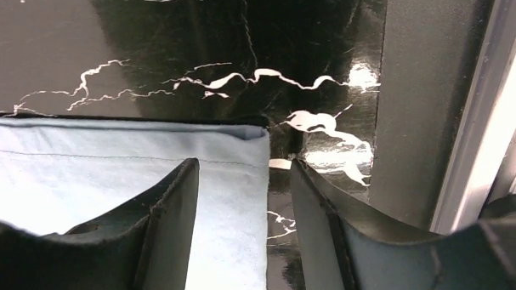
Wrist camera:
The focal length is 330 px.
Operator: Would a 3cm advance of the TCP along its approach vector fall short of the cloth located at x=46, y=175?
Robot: No
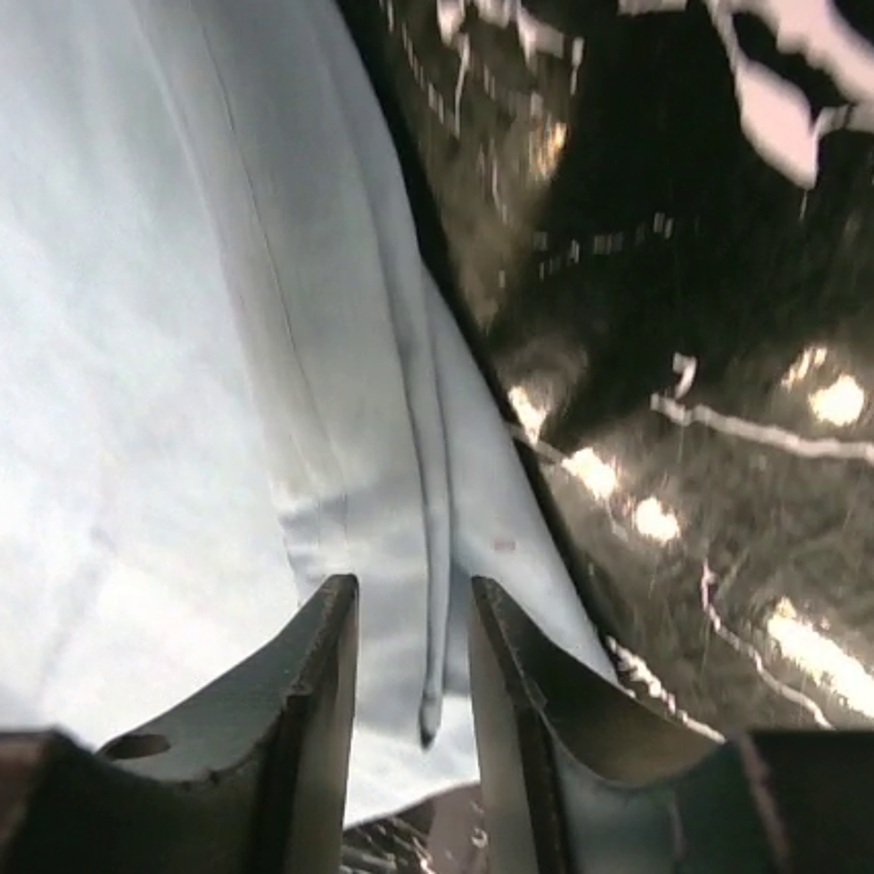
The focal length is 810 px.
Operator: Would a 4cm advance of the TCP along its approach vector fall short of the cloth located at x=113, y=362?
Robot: Yes
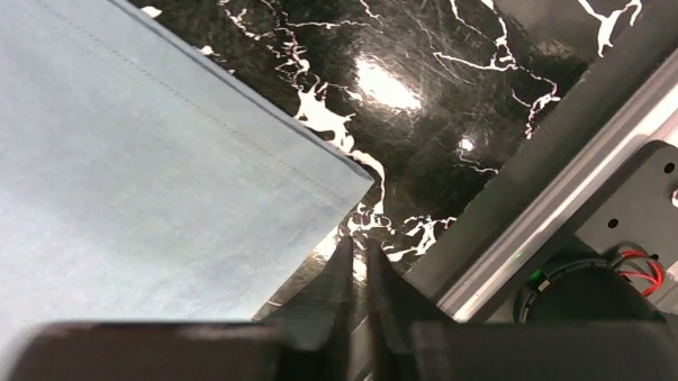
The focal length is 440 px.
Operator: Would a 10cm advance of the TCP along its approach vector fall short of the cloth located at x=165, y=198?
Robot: No
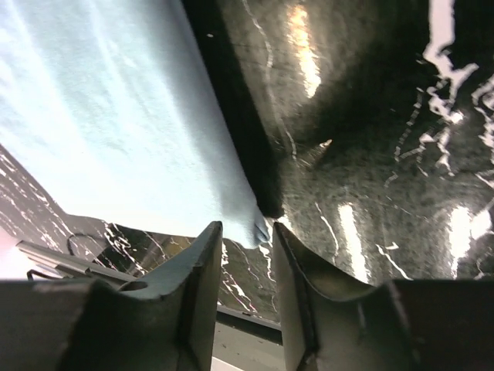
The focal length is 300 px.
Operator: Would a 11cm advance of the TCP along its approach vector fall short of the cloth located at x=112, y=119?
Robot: No
